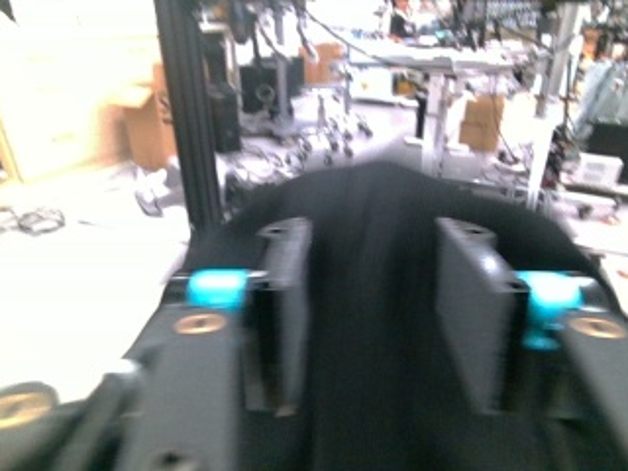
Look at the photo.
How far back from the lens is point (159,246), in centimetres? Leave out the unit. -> 197.3
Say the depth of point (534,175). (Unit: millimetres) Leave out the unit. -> 1954
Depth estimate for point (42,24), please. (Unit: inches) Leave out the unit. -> 105.3
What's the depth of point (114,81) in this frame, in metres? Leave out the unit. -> 2.871
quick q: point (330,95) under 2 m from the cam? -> no
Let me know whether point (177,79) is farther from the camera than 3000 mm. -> no
